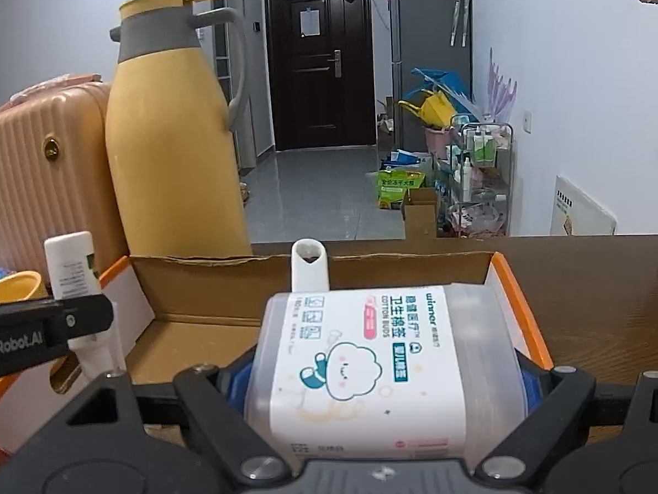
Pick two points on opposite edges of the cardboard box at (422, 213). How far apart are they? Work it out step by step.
Physical span ≈ 17.7 cm
Opposite edges: (402, 213), (437, 213)
Apparent span = 437 − 402 = 35 px
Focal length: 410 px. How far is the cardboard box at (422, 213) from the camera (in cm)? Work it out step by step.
Depth = focal length × physical span / apparent span = 410 × 17.7 / 35 = 207.3 cm
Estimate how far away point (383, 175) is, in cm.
267.2
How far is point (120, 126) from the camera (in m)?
0.324
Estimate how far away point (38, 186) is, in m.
0.330
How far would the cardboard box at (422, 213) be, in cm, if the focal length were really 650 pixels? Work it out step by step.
Depth = focal length × physical span / apparent span = 650 × 17.7 / 35 = 328.7 cm
